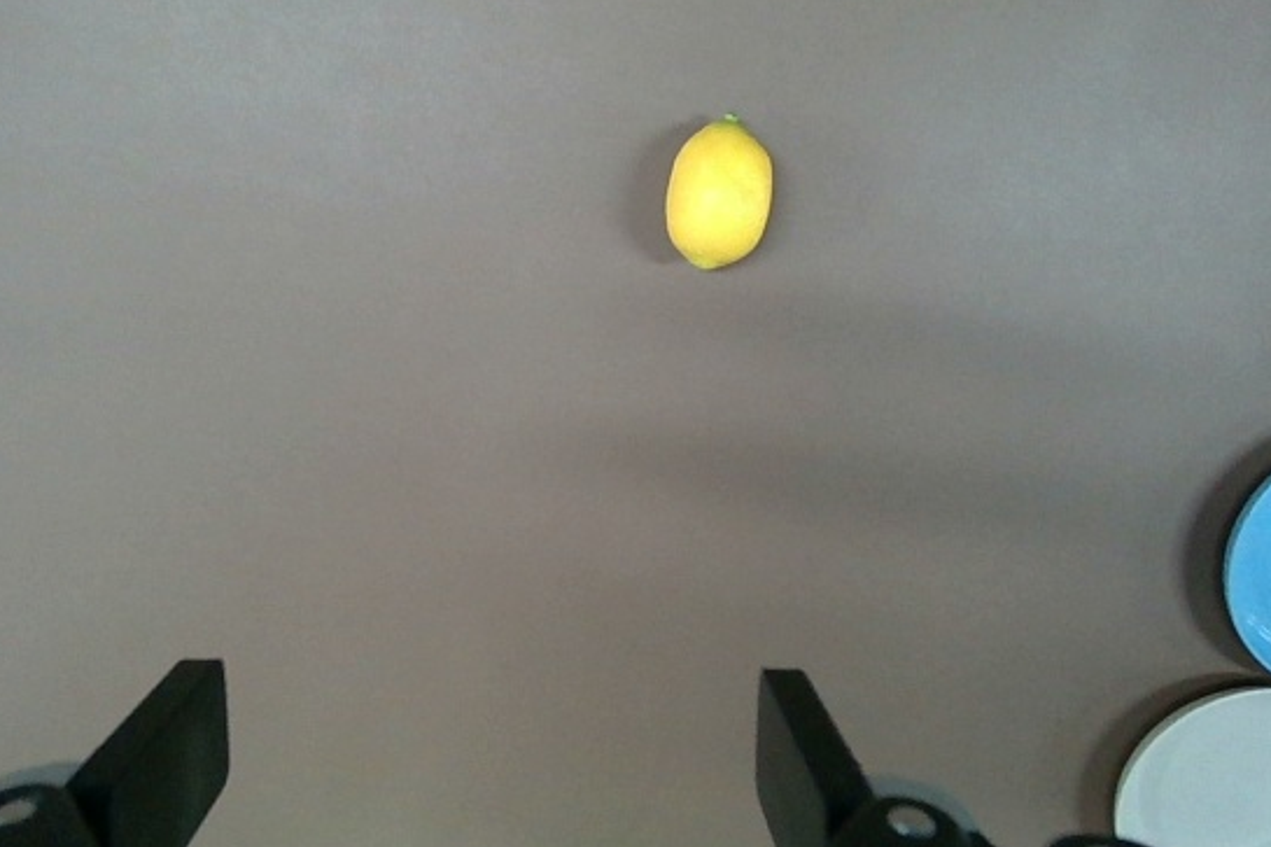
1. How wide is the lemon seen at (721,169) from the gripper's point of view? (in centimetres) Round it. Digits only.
6
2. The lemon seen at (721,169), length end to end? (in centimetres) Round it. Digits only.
9
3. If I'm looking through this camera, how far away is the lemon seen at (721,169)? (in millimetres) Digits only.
527
